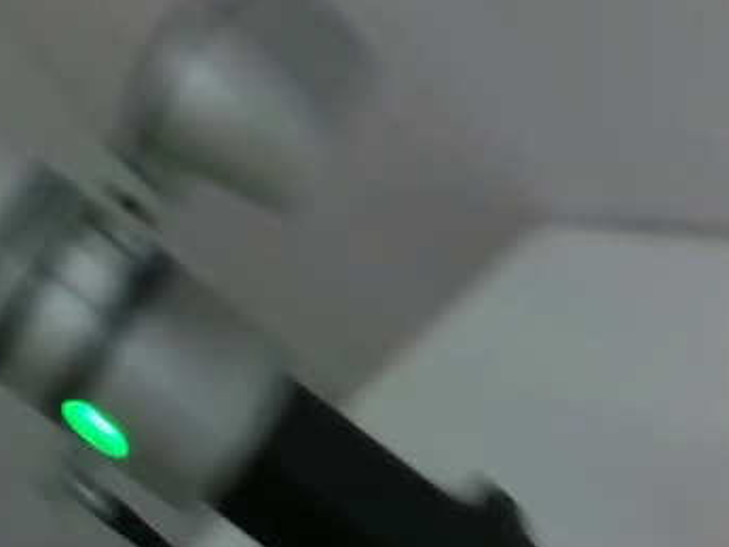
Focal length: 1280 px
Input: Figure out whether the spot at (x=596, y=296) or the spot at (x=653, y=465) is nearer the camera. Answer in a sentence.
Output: Depth-wise, of the spot at (x=653, y=465) and the spot at (x=596, y=296), the nearer is the spot at (x=653, y=465).
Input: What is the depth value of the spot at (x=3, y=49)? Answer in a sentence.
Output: The depth at the spot at (x=3, y=49) is 134.8 centimeters.
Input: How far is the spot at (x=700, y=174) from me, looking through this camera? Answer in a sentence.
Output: In camera coordinates, the spot at (x=700, y=174) has a depth of 72.3 centimeters.
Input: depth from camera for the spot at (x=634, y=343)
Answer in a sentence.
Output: The estimated depth of the spot at (x=634, y=343) from the camera is 73.4 centimeters.
